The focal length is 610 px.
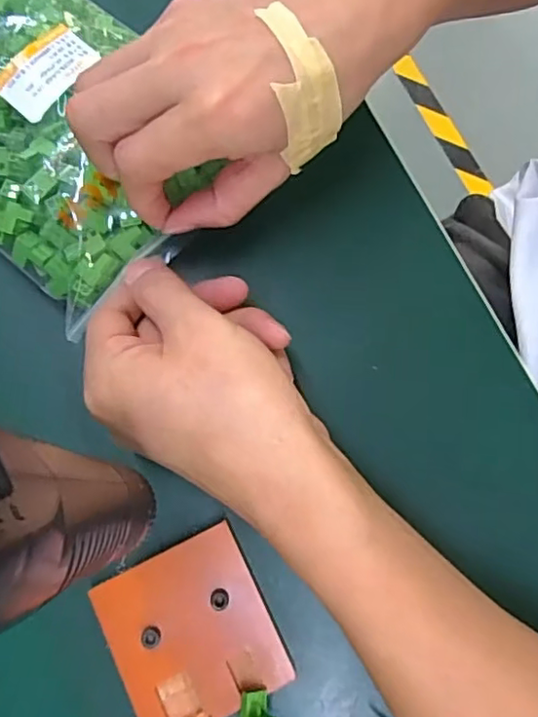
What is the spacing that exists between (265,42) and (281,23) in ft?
0.038

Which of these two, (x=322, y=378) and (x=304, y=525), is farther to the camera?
(x=322, y=378)

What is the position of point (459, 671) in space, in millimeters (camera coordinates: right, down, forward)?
(64, 105, 216)

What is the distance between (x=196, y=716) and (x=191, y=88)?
0.272 meters

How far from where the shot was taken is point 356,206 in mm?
338

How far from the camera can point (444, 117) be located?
1.122 meters

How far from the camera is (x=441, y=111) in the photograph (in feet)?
3.665

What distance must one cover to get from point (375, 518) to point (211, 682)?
0.402 ft

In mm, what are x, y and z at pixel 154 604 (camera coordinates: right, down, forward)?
(-54, 112, 290)

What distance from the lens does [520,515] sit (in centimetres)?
30.8

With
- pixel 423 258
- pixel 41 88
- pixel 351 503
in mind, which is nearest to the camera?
pixel 351 503

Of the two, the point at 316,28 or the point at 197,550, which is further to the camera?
the point at 197,550

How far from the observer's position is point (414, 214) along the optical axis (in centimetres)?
33.8

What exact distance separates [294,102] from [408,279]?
0.126 metres

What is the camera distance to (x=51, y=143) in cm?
29.3

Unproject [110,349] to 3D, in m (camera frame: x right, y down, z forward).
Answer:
(-0.068, -0.005, 0.261)

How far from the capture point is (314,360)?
0.321 m

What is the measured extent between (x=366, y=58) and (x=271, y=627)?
25.8 centimetres

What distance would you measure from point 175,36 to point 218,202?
73 mm

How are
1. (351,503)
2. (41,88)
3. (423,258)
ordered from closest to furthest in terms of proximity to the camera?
(351,503) → (41,88) → (423,258)

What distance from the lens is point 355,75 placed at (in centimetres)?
25.7

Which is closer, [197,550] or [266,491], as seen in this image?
[266,491]

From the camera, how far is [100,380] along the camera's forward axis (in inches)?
9.93
